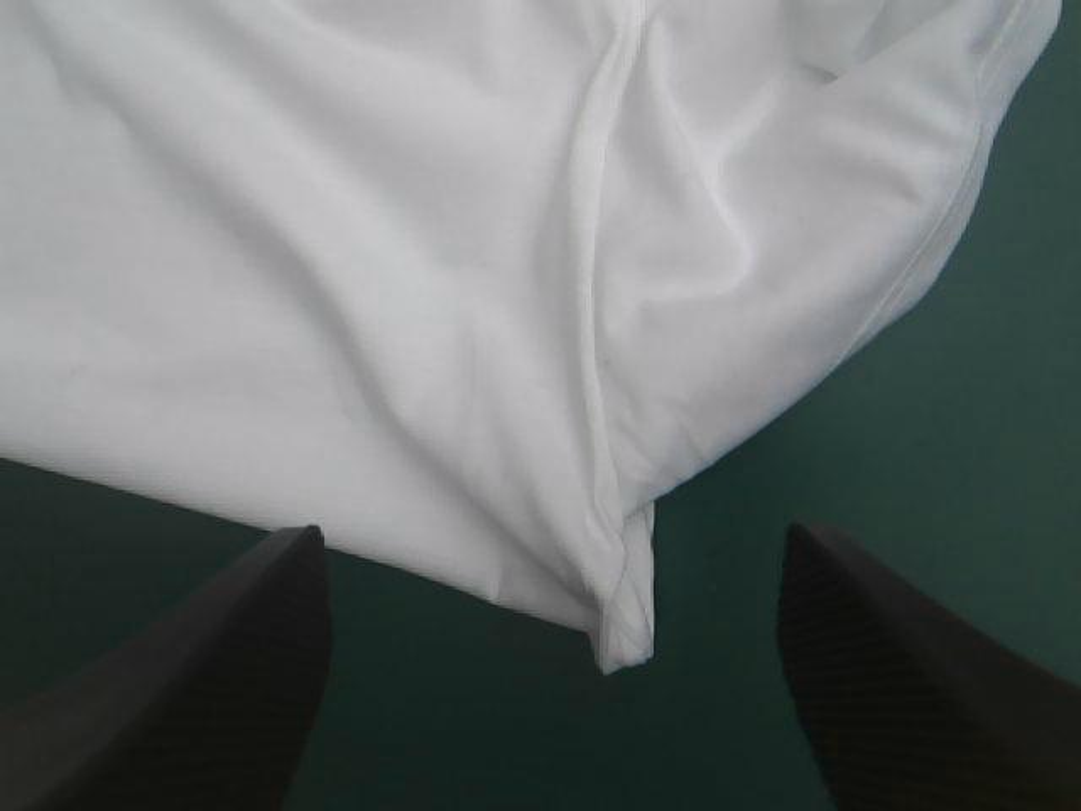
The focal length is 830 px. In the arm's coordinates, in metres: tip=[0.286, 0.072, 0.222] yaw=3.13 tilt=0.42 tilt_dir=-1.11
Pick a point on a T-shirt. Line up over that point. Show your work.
T-shirt: at (423, 254)
Going straight down, the gripper lands at: (630, 473)
Gap right in the image ≈ -0.069 m
Gap up in the image ≈ 0.069 m
Image right, in the arm's axes = (cos(yaw), sin(yaw)) = (cos(3.13), sin(3.13)) = (-1.000, 0.012)
Image up, in the arm's axes = (-sin(yaw), cos(yaw)) = (-0.012, -1.000)
Move = gap right × image right + gap up × image up = -0.069 × (-1.000, 0.012) + 0.069 × (-0.012, -1.000) = (0.068, -0.070) m
Goal = tip + move = (0.286, 0.072) + (0.068, -0.070) = (0.354, 0.002) m
Length of the move = √(0.068² + (-0.070)²) = 0.098 m
Already lined up (within 0.02 m)? 0.098 ≥ 0.02, so no
